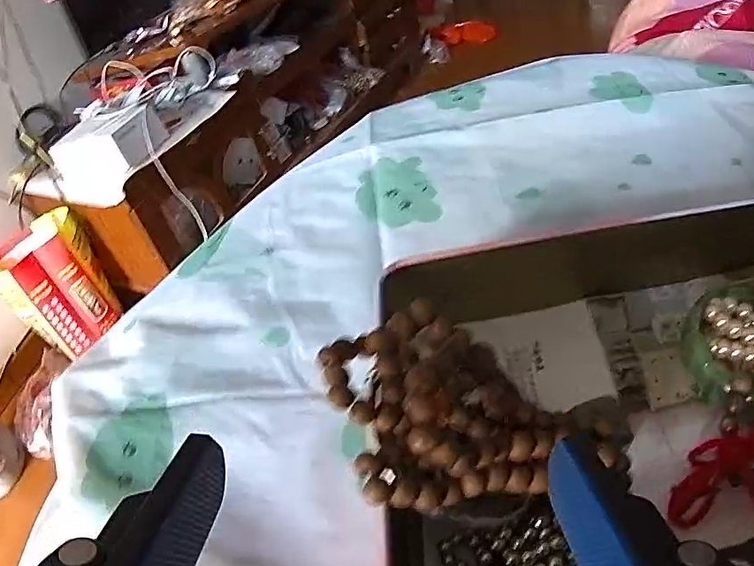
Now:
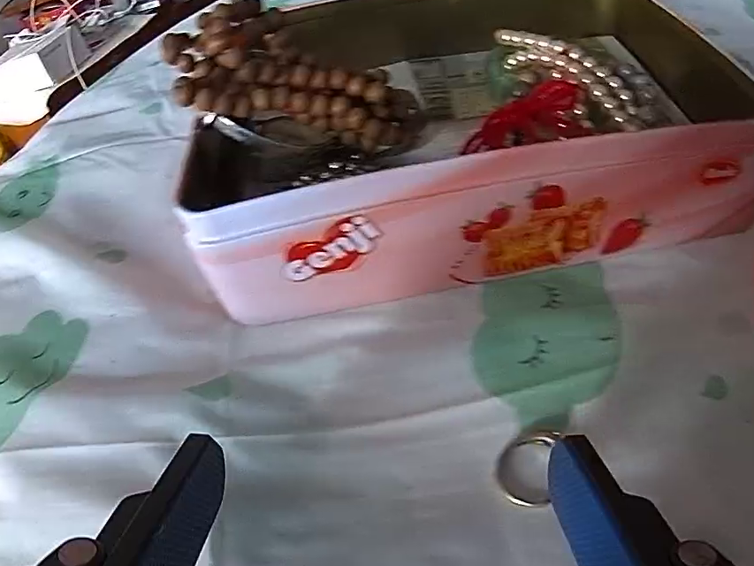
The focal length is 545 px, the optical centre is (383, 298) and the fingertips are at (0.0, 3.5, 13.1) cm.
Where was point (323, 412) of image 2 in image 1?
out of view
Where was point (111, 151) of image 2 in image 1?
[235, 407]
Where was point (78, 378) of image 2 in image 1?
out of view
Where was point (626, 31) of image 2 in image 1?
out of view
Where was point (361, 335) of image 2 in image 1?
out of view
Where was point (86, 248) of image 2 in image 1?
out of view
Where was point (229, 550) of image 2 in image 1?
out of view
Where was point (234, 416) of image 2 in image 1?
out of view
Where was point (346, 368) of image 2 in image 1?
out of view
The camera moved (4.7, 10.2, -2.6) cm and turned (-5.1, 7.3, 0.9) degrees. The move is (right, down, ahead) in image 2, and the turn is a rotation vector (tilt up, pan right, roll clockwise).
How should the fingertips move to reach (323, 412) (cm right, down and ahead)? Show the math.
Match in image 1: out of view, so can't triangulate
Depth by eye ≈ 14.7 cm
Right of the camera = (x − centre x) × depth ÷ focal length = (323 − 383) × 14.7 ÷ 545 = -1.6 cm
Down from the camera = (y − centre y) × depth ÷ focal length = (412 − 298) × 14.7 ÷ 545 = 3.1 cm
From the fingertips = (right, down, depth) − fingertips = (-1.6, 3.1, 14.7) − (0.0, 3.5, 13.1) = (-1.6, -0.4, 1.6) cm
Between the fingers? no
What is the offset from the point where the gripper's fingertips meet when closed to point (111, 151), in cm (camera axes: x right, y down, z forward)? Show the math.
Match in image 1: (235, 407)
Lens distortion: too large to triangulate
Depth by eye ≈ 24.5 cm
Right of the camera ≈ -13.8 cm
Down from the camera ≈ -7.5 cm
From the fingertips = (right, down, depth) − fingertips = (-13.8, -7.5, 24.5) − (0.0, 3.5, 13.1) = (-13.8, -11.0, 11.4) cm
Between the fingers? no
